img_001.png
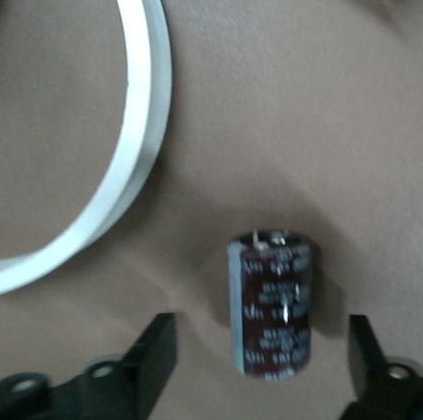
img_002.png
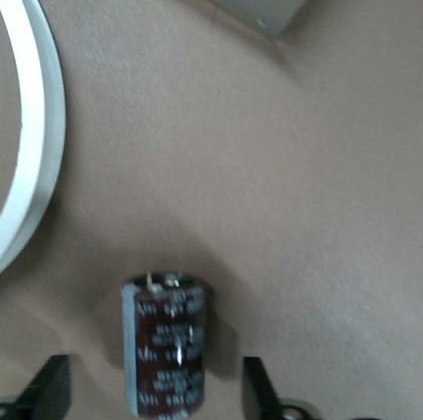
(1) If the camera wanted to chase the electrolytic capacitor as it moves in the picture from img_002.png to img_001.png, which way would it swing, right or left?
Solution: right
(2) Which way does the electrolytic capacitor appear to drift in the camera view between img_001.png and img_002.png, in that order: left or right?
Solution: left
